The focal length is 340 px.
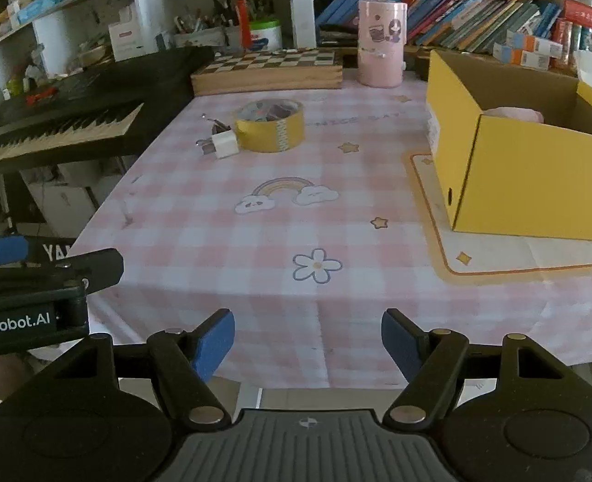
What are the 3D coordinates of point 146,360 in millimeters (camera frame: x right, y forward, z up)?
(-41, 83, -32)

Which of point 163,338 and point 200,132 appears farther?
point 200,132

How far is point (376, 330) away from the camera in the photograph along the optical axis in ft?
0.900

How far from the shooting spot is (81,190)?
1.054 metres

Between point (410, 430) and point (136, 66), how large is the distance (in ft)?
2.761

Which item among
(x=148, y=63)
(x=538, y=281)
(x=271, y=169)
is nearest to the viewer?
(x=538, y=281)

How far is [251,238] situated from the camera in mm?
308

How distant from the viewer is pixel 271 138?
15.79 inches

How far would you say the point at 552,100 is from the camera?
34.9 cm

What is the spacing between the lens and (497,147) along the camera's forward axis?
0.223 meters

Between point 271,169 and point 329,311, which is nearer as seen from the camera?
point 329,311

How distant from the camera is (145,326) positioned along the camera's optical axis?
32.6cm

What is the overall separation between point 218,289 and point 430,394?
0.226 metres

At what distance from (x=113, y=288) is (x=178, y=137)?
275mm

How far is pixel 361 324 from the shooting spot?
27.0 centimetres

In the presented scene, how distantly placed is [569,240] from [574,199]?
5.5 centimetres

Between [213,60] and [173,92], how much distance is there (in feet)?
0.505

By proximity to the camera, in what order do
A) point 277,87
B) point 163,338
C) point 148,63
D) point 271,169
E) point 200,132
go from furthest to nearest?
point 148,63 > point 277,87 > point 200,132 > point 271,169 > point 163,338

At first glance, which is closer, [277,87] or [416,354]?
[416,354]

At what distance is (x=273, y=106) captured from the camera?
419 mm

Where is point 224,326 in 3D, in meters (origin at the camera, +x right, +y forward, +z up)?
(-0.026, 0.119, -0.031)

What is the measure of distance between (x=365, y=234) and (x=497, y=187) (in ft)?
0.405

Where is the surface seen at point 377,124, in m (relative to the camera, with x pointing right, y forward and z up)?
(0.113, 0.454, 0.162)
